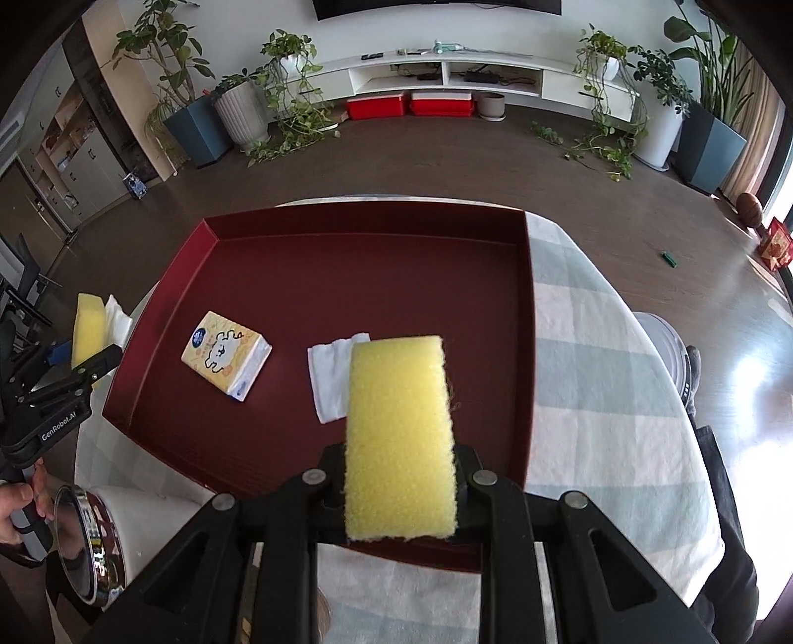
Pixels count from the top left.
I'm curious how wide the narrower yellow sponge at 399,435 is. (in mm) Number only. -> 29
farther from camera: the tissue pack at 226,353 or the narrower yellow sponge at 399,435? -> tissue pack
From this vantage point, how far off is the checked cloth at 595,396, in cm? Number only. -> 18.1
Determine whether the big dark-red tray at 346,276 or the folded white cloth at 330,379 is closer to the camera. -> folded white cloth
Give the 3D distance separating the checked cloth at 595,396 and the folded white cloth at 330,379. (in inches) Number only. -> 7.5
